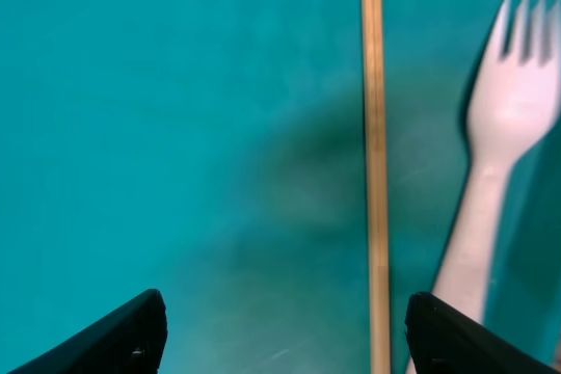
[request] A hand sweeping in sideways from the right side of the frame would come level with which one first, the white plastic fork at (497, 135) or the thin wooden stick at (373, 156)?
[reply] The white plastic fork
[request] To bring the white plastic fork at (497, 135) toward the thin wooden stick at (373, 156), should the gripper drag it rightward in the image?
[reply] No
